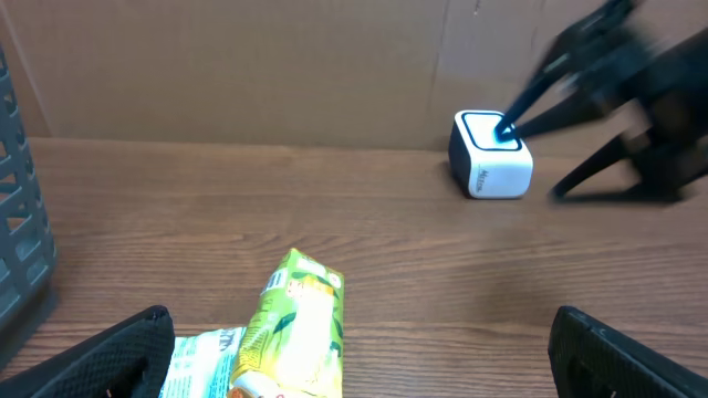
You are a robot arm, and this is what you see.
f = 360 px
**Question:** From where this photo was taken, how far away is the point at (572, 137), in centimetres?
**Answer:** 62.9 centimetres.

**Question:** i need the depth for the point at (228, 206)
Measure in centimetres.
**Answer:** 44.0 centimetres.

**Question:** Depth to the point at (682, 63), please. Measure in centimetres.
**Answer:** 20.0 centimetres.

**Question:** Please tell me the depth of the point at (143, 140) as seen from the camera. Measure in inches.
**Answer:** 24.0 inches.

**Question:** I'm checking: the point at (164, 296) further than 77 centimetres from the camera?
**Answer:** No.

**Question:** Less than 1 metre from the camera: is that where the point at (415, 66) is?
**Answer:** Yes.

